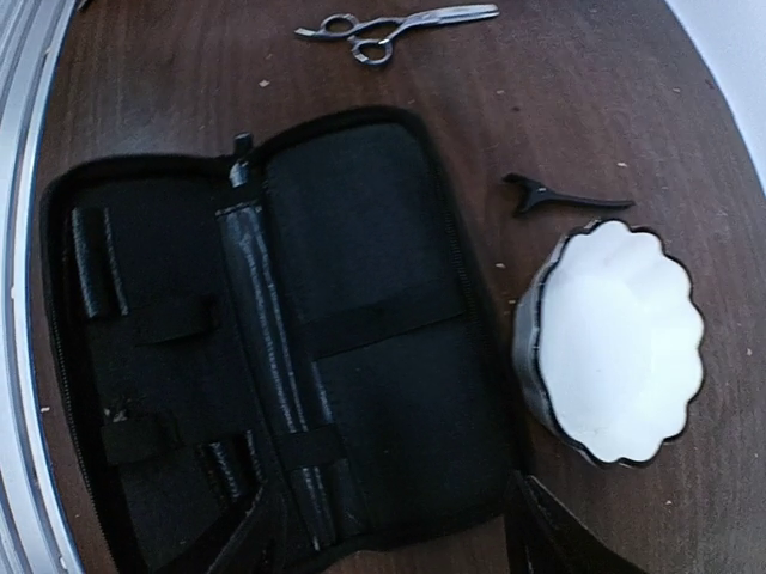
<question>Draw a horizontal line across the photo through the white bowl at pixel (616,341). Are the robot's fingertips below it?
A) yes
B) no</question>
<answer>A) yes</answer>
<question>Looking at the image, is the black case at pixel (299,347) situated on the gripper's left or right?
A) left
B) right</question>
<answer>A) left</answer>
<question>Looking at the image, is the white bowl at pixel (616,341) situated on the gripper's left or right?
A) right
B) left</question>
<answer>A) right</answer>
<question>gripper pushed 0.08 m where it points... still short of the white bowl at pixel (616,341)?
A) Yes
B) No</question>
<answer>A) Yes</answer>
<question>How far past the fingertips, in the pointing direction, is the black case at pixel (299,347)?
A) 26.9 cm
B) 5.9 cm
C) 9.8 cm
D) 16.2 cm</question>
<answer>C) 9.8 cm</answer>
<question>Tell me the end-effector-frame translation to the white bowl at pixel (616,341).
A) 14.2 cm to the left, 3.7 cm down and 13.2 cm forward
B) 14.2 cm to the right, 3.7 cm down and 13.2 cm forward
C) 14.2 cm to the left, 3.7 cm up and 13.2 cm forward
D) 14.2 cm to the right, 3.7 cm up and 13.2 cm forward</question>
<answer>B) 14.2 cm to the right, 3.7 cm down and 13.2 cm forward</answer>
